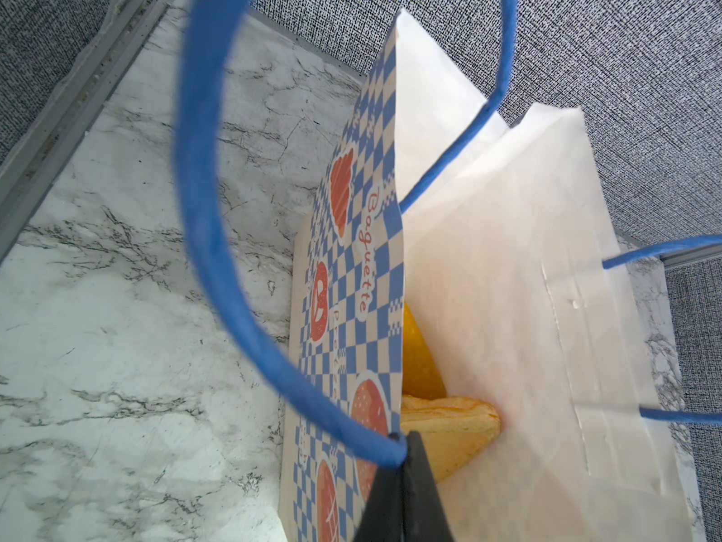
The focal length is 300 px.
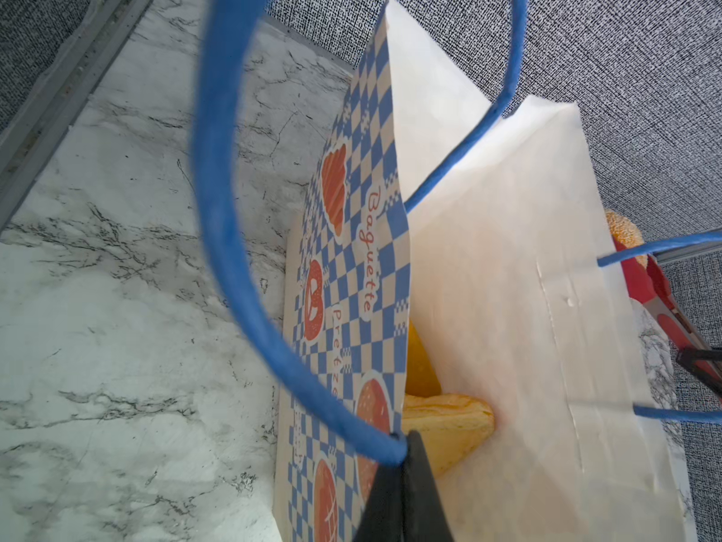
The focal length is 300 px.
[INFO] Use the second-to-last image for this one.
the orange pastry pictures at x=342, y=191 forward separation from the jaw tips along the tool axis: 91mm.
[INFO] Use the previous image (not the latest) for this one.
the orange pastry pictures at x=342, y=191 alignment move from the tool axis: 24mm to the left / 55mm up.
